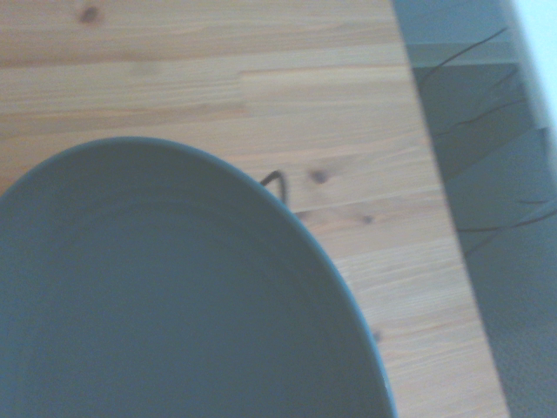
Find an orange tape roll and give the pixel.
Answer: not found
Does this frame include the wooden worktop?
Answer: yes
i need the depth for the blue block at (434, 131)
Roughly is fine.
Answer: no blue block visible
What's the range from the camera to the spot at pixel (276, 23)? Roughly is fine.
Answer: 506 mm
Depth reading at the spot at pixel (157, 92)? Roughly is fine.
Answer: 439 mm
